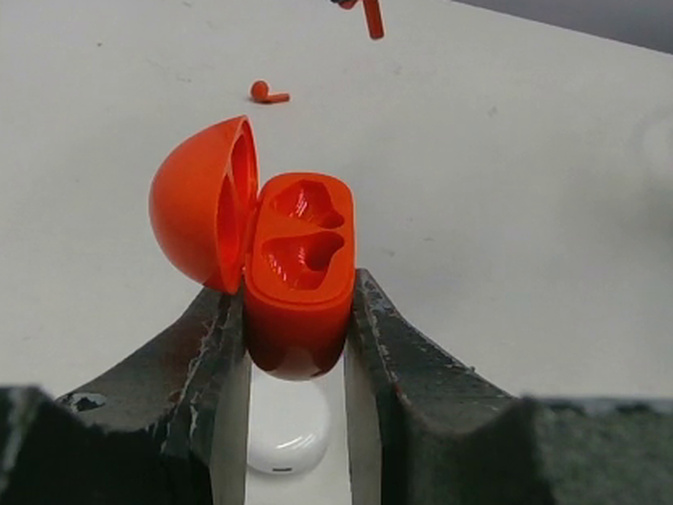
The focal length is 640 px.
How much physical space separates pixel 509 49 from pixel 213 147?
559mm

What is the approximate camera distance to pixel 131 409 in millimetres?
69

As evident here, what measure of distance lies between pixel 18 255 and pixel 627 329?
363 millimetres

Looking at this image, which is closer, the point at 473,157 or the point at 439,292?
the point at 439,292

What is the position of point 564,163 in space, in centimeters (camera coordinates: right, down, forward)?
(17.3, -6.8, 48.7)

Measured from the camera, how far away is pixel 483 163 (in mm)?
478

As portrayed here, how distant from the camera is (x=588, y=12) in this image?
678 mm

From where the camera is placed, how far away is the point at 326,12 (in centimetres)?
64.1

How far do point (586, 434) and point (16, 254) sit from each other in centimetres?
39.8

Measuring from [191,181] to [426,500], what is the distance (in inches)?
2.97

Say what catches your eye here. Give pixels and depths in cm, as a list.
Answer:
- white disc (291, 436): 29.0 cm
- red charging case (299, 275): 12.3 cm

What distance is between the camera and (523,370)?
0.351 m

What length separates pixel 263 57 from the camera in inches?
22.17

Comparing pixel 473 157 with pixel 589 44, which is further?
pixel 589 44

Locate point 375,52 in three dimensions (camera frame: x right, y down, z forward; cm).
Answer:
(3.6, -18.8, 58.7)

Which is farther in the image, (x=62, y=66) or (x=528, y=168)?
(x=62, y=66)

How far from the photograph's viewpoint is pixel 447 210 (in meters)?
0.437

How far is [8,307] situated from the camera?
34.6cm
